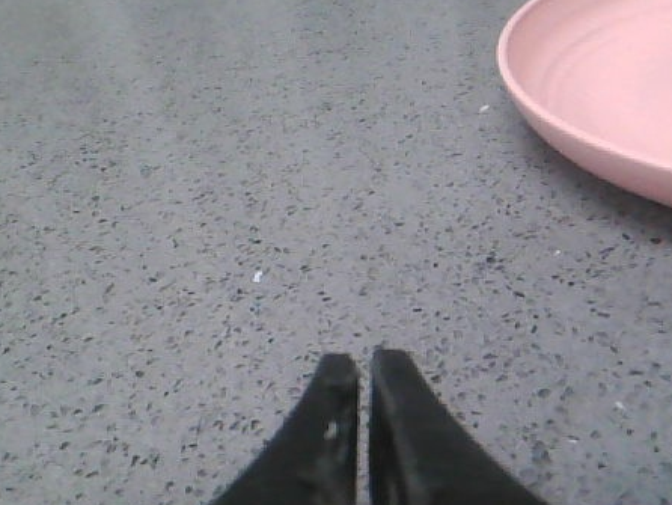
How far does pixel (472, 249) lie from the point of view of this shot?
About 218 mm.
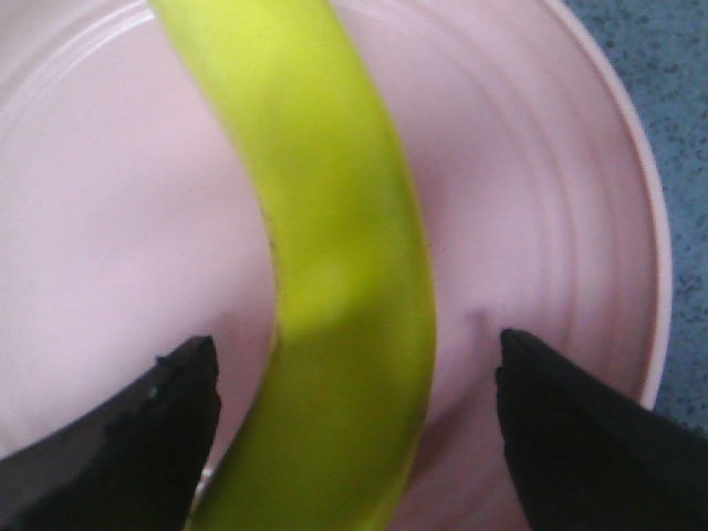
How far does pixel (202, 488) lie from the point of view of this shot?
About 132 mm.
